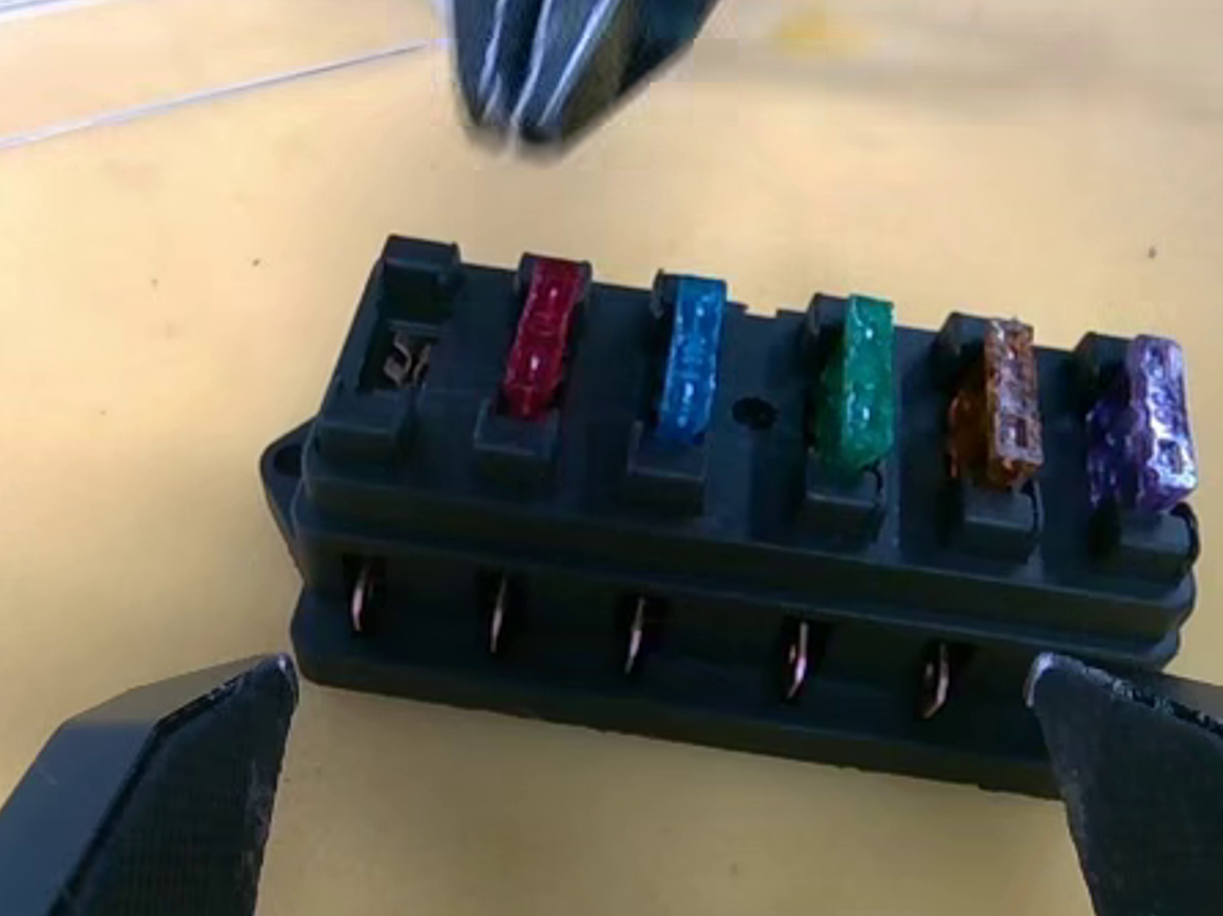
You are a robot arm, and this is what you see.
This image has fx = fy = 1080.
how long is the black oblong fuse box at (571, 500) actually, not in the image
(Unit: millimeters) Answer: 109
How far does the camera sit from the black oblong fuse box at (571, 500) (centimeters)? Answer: 11.5
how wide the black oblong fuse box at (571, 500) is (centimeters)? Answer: 5.1
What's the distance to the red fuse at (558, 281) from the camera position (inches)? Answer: 4.9
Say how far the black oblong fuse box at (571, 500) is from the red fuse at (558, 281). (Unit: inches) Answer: 1.1
